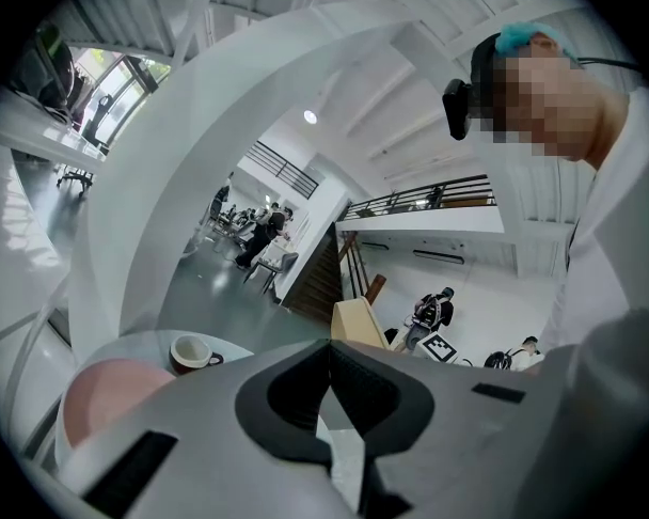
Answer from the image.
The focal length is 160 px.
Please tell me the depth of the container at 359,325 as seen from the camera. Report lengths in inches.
8.3
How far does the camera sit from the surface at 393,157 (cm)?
504.0
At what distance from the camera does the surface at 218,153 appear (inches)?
12.0
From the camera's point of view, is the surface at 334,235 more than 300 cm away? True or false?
true
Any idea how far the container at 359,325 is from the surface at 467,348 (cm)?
318.2
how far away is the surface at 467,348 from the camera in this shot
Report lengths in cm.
191.6
